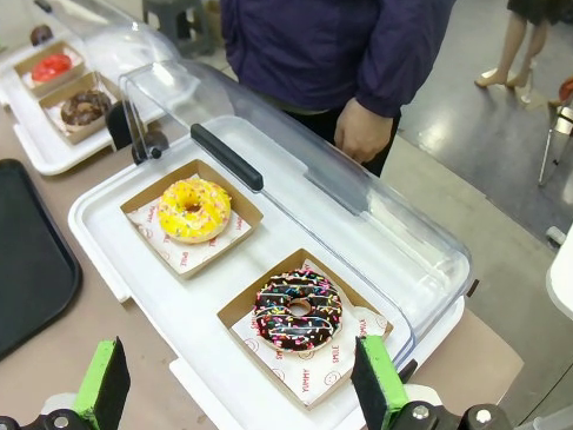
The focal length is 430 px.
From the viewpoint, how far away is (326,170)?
0.416 meters

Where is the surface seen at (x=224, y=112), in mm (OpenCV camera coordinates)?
(-70, -115, 466)

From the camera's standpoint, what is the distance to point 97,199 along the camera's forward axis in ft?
1.809

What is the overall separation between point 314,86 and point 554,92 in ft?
7.884

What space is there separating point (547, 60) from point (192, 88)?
3.012 meters

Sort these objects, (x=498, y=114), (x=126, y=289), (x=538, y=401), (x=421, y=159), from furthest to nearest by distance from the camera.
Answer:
(x=498, y=114), (x=421, y=159), (x=538, y=401), (x=126, y=289)

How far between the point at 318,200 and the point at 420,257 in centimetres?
10.7

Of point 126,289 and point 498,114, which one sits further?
point 498,114

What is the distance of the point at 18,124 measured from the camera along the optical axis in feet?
2.134

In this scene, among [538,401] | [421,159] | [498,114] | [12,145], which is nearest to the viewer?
[12,145]

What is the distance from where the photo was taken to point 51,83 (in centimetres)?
72.4

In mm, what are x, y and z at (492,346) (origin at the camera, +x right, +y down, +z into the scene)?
(246, 156, 452)

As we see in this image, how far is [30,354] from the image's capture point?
428mm

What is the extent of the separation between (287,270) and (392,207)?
6.17 inches

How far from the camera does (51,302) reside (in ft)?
1.550

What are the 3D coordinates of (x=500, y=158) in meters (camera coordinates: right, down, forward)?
(1.049, -0.273, 1.896)

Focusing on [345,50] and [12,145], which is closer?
[345,50]

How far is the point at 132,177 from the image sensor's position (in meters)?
0.576

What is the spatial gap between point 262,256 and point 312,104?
0.298 meters

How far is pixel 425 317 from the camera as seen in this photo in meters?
0.314

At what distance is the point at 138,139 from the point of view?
55.7 cm

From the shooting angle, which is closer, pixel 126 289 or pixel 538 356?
pixel 126 289

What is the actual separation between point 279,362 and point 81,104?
549mm
